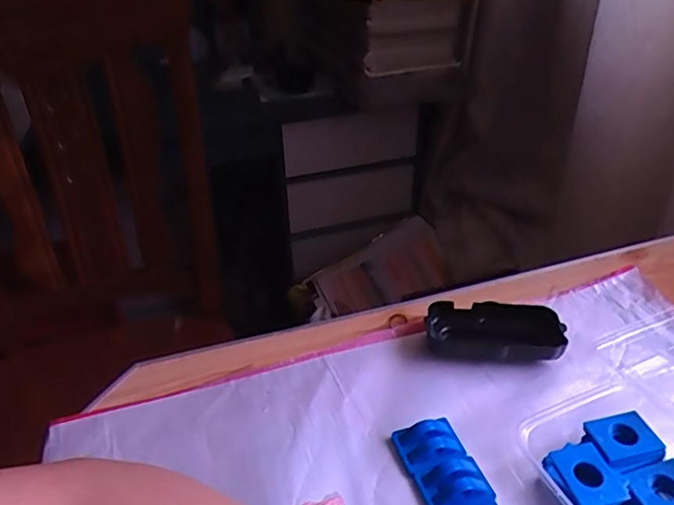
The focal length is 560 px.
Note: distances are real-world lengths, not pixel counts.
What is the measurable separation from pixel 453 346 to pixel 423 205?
36.49 inches

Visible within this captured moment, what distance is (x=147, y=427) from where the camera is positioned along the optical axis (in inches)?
16.40

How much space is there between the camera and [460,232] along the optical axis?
50.97 inches

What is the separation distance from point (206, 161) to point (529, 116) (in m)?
0.718

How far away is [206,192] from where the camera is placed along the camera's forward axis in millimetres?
1296

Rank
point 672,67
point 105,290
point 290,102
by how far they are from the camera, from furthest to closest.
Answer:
point 290,102, point 105,290, point 672,67

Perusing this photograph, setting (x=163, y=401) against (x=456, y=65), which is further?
(x=456, y=65)

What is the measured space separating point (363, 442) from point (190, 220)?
1.075 metres

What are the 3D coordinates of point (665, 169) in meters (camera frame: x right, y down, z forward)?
(0.507, -0.128, 0.870)

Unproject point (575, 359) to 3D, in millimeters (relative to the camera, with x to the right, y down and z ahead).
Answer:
(197, 88, 468)

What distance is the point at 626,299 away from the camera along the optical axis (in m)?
0.534

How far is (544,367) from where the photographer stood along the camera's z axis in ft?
1.505

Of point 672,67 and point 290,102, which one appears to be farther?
point 290,102

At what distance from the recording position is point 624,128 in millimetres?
887

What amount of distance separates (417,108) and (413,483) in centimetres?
95.6

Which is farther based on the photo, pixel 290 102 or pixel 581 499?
pixel 290 102

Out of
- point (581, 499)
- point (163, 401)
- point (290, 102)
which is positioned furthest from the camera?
point (290, 102)

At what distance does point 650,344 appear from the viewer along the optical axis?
48.1 centimetres

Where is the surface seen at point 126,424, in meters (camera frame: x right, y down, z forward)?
(-0.157, 0.128, 0.421)

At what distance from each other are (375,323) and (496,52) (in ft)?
3.156

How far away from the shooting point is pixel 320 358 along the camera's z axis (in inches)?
18.70

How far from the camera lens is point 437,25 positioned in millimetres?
1129

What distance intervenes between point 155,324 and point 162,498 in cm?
79.1
